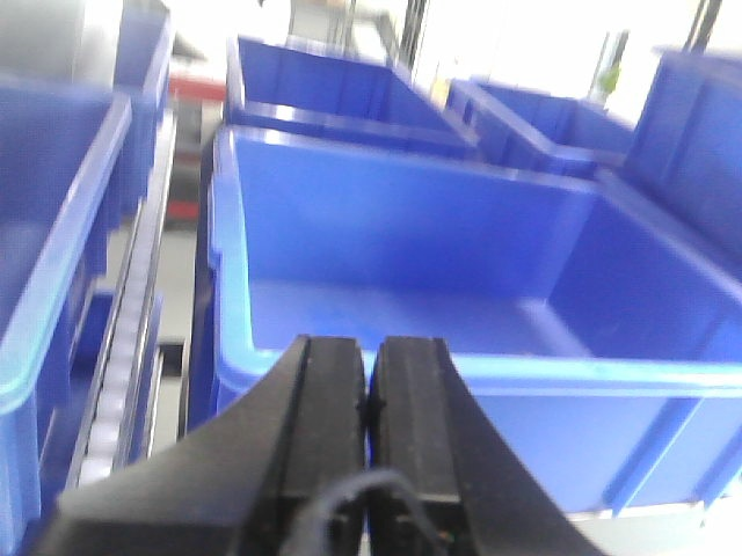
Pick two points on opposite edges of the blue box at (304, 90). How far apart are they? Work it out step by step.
True size ≈ 34.1 cm
Opposite edges: (227, 78), (447, 113)
Size in the image = √((447 - 227)² + (113 - 78)²) = 223 px
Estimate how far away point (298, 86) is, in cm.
108.7
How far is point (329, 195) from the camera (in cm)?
61.6
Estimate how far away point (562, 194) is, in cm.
68.4
